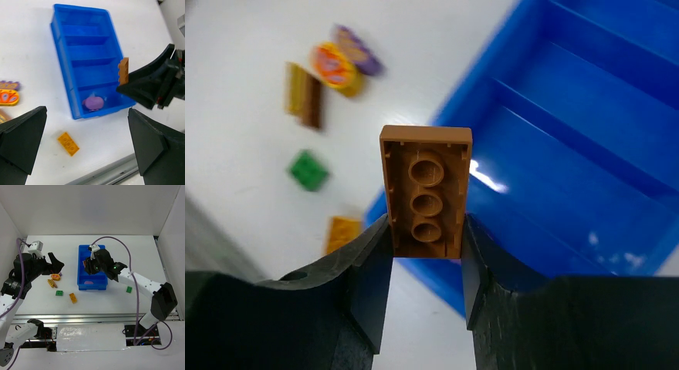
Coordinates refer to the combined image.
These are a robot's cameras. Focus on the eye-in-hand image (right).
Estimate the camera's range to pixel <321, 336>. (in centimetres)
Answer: Depth: 6.2 cm.
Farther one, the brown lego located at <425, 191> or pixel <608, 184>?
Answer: Pixel <608, 184>, by depth.
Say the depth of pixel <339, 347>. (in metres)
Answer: The depth is 0.071 m.
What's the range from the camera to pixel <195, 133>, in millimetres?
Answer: Maybe 426 mm.
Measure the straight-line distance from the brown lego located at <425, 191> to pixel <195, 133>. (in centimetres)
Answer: Roughly 46.8 cm in a straight line.
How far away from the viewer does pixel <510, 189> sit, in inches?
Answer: Its depth is about 12.2 in.
